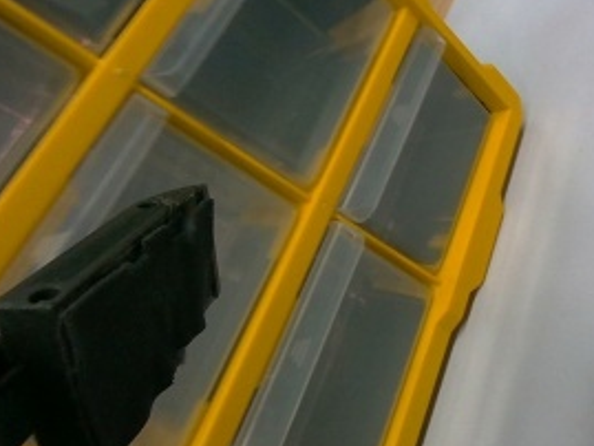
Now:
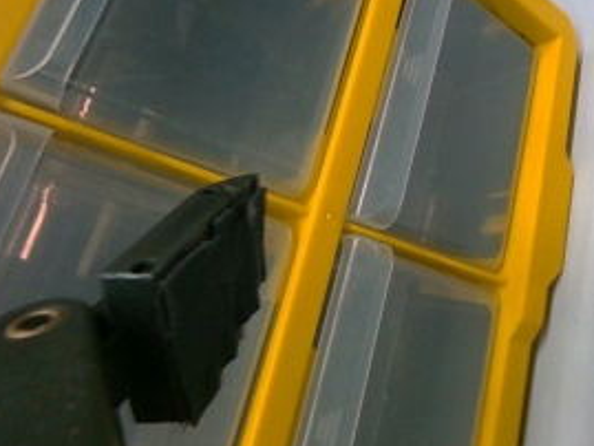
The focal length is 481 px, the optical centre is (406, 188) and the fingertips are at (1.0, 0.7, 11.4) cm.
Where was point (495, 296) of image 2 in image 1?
[431, 292]
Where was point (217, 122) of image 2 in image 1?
[261, 125]
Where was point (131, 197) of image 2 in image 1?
[199, 165]
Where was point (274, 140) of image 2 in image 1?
[295, 144]
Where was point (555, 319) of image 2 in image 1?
[472, 316]
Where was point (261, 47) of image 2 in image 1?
[289, 74]
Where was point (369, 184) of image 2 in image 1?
[355, 188]
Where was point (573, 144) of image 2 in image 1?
[507, 190]
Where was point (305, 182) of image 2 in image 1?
[311, 178]
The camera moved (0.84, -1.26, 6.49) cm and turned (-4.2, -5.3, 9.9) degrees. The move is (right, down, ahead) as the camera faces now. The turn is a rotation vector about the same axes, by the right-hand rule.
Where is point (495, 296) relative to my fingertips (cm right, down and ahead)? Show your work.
Match in image 1: (431, 292)
Lens distortion: small
Corrected for the turn = (431, 292) rotated by (4.2, 5.3, -9.9) degrees = (490, 247)
Disparity in y = 247 − 296 = -49 px
Pixels from centre = 247 − 188 = 59 px
Depth = (focal length × move down − pixels from centre × move ahead) ÷ disparity = (481 × (-1.26) − 59 × 6.49) ÷ (-49) = (-606.06 − 382.91) ÷ (-49) = -988.97 ÷ (-49) = 20.2 cm
Right of the camera = (x − centre x) × depth ÷ focal length = (495 − 406) × 20.2 ÷ 481 = 3.7 cm
Down from the camera = (y − centre y) × depth ÷ focal length = (296 − 188) × 20.2 ÷ 481 = 4.5 cm
From the fingertips = (right, down, depth) − fingertips = (3.7, 4.5, 20.2) − (1.0, 0.7, 11.4) = (2.7, 3.8, 8.8) cm
Between the fingers? no
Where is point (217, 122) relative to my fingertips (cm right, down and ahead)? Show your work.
Match in image 1: (261, 125)
Lens distortion: small
Corrected for the turn = (261, 125) rotated by (4.2, 5.3, -9.9) degrees = (295, 113)
Disparity in x = 295 − 217 = 78 px
Pixels from centre = 295 − 406 = -111 px
Depth = (focal length × move right − pixels from centre × move ahead) ÷ disparity = (481 × 0.84 − (-111) × 6.49) ÷ 78 = (404.04 − (-720.39)) ÷ 78 = 1124.43 ÷ 78 = 14.4 cm
Right of the camera = (x − centre x) × depth ÷ focal length = (217 − 406) × 14.4 ÷ 481 = -5.7 cm
Down from the camera = (y − centre y) × depth ÷ focal length = (122 − 188) × 14.4 ÷ 481 = -2.0 cm
From the fingertips = (right, down, depth) − fingertips = (-5.7, -2.0, 14.4) − (1.0, 0.7, 11.4) = (-6.7, -2.7, 3.0) cm
Between the fingers? no
